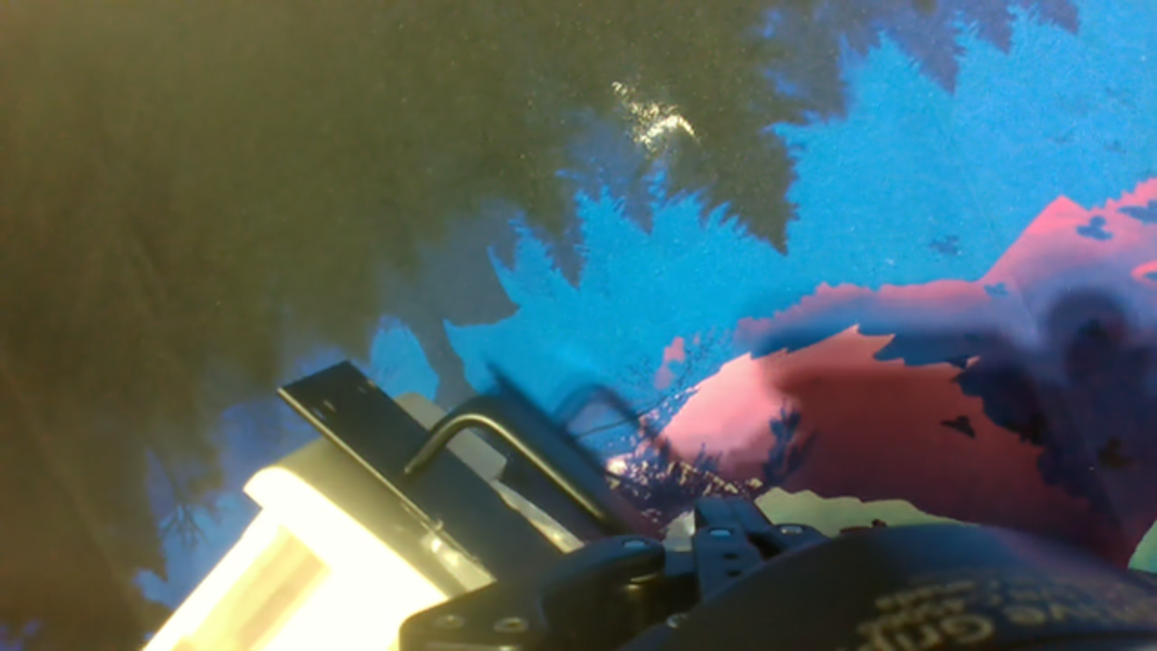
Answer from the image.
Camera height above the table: 35.5 centimetres
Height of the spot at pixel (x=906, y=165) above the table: 0.0 centimetres
